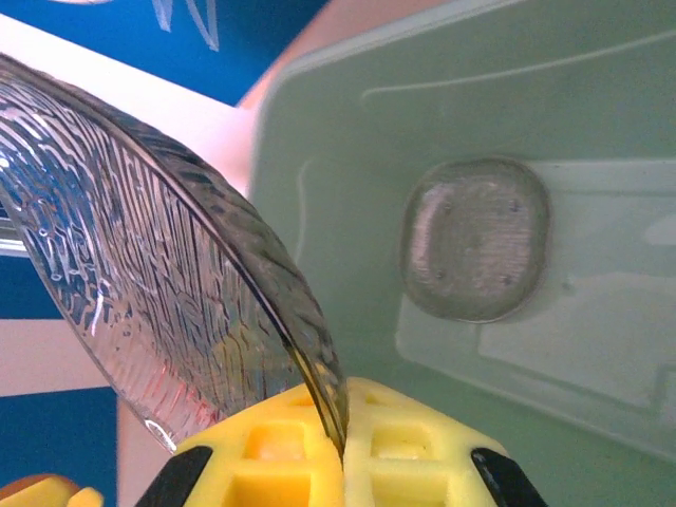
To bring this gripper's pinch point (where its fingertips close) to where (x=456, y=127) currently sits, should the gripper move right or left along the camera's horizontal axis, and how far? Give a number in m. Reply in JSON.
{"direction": "right", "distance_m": 0.094}

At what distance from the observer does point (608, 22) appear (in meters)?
0.19

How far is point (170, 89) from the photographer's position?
441 millimetres

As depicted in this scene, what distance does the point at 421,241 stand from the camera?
1.347ft

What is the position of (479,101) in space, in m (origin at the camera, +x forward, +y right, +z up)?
(0.280, 0.097, 0.103)

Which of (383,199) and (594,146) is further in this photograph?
(383,199)

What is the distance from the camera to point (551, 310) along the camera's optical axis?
0.33m

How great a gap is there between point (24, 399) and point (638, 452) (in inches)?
27.84

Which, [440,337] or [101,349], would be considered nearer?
[101,349]

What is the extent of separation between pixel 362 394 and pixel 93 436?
2.259ft

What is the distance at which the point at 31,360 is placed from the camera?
59.5 cm

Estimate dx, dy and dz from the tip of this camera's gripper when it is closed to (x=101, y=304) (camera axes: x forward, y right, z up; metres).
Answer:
(0.067, -0.093, 0.014)

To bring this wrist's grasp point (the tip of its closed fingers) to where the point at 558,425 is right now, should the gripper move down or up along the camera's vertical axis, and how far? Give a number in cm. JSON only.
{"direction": "down", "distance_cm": 9.7}

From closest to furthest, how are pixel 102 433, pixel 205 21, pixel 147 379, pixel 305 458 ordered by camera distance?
pixel 305 458, pixel 147 379, pixel 205 21, pixel 102 433

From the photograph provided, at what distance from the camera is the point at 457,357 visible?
380 mm

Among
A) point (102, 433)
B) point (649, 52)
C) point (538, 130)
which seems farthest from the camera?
point (102, 433)

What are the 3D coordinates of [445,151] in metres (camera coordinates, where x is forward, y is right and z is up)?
(0.376, 0.099, 0.092)

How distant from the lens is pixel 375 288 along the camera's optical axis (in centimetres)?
40.5

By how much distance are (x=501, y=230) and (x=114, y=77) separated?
0.40m

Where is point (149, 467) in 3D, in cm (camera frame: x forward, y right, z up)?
(64.5, -29.3, -33.6)

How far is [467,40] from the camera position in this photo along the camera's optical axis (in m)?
0.22

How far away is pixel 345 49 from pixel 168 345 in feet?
0.66

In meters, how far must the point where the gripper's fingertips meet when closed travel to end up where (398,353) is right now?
0.34

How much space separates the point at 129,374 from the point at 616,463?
31.6 centimetres

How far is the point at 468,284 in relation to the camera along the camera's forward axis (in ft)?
1.23

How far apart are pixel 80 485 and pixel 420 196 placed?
0.61 metres

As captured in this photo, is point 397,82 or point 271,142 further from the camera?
point 271,142
